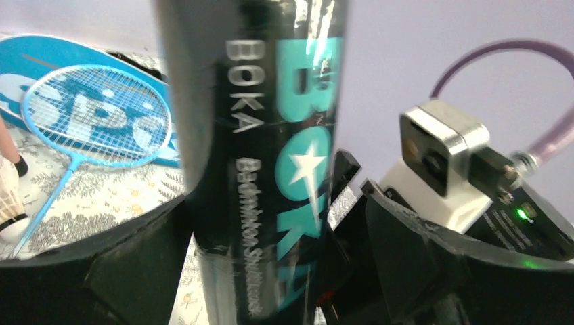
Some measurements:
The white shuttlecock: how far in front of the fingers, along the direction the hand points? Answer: Estimated 2.6 inches.
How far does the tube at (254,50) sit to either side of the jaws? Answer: Maybe 0.3 inches to the left.
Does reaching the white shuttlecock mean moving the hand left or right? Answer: Left, as far as I can tell.
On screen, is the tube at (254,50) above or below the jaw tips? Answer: The tube at (254,50) appears above the jaw tips in the picture.
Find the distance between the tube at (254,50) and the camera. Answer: Its depth is about 3.2 inches.
